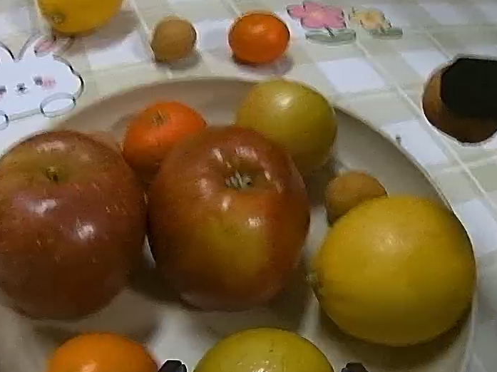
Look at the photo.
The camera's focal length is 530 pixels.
Input: Which side of the tangerine at pixel 258,38, right or left, should a spoon go if it must sit between the tangerine at pixel 258,38 and the small brown fruit at pixel 172,39 in the picture?
a. right
b. left
Output: b
Input: Starting at the tangerine at pixel 258,38 in the picture, which direction, right or left, leads horizontally to the small brown fruit at pixel 172,39?
a. left
b. right
Output: a
Input: After a vertical flip of this frame, where would the beige plate at pixel 415,176 appear: right or left?
a. left
b. right
Output: b
